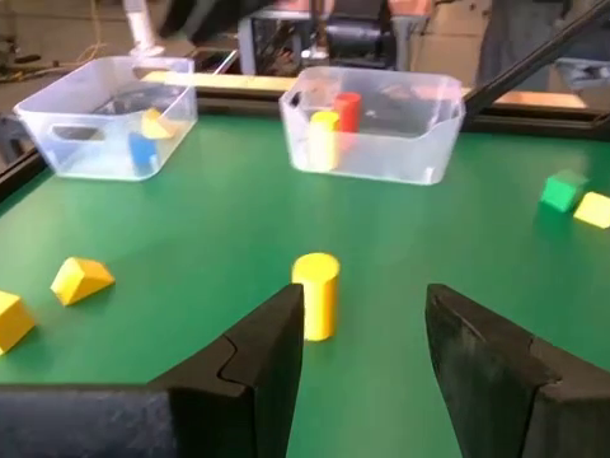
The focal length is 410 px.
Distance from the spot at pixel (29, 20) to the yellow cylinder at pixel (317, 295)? 518.4 cm
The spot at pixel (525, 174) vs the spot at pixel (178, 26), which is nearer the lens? The spot at pixel (178, 26)
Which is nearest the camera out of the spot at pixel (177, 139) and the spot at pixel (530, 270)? The spot at pixel (530, 270)
